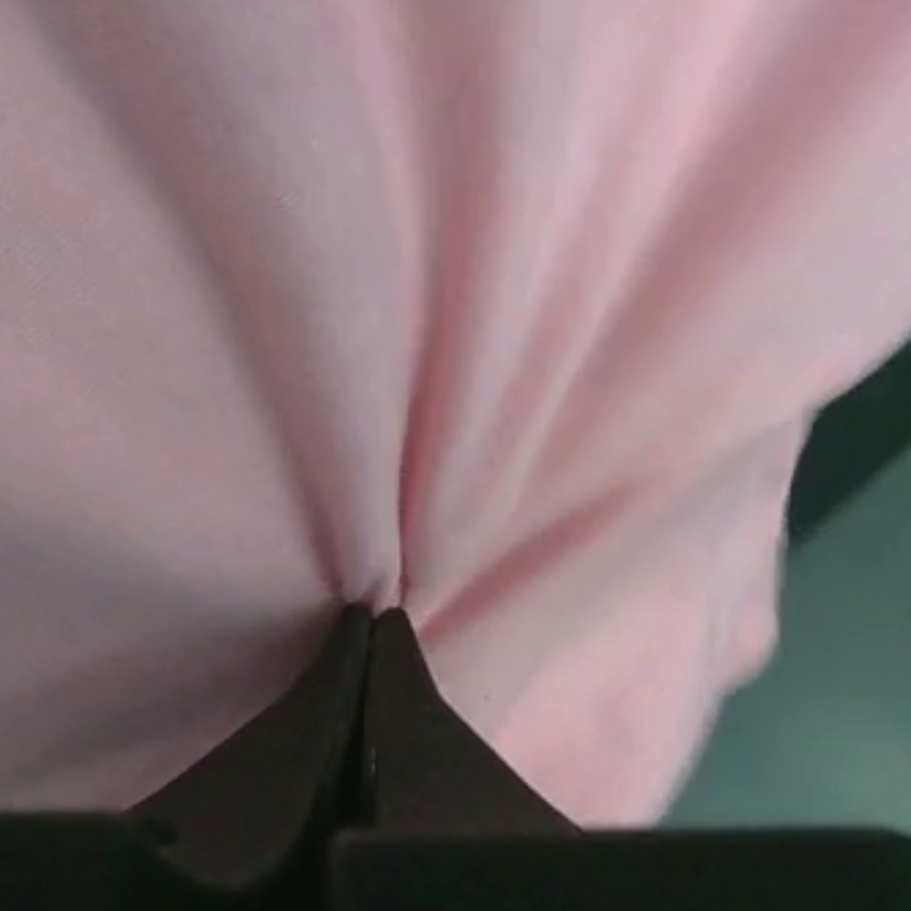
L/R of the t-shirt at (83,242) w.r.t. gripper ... left
